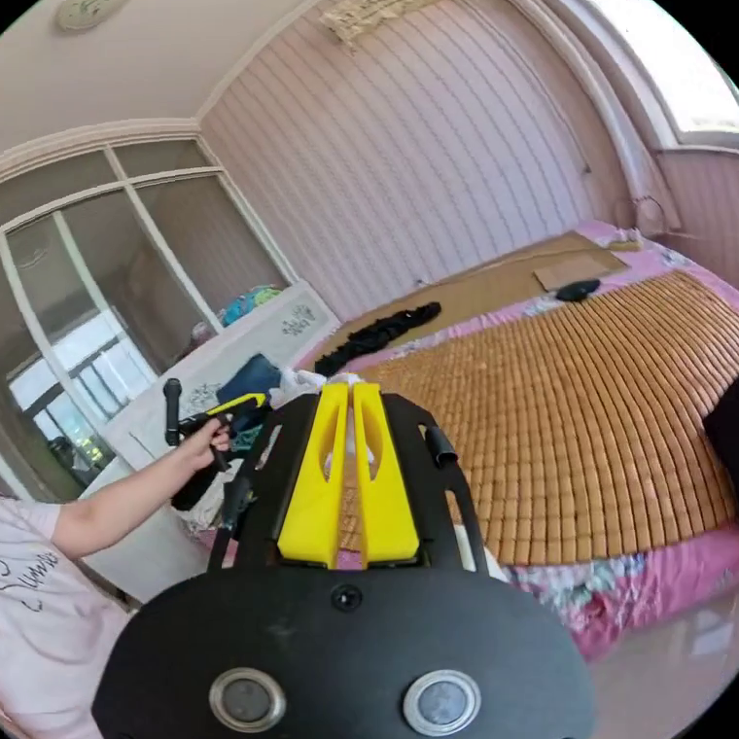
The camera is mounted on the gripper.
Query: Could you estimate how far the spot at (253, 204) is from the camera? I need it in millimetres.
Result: About 1961 mm
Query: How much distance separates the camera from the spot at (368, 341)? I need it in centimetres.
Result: About 141.4 cm
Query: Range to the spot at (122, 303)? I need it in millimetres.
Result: About 1126 mm
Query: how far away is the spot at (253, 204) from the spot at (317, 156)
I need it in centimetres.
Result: About 72.5 cm
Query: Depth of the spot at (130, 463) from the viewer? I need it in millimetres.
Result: About 881 mm
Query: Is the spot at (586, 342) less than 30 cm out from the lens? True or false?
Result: False
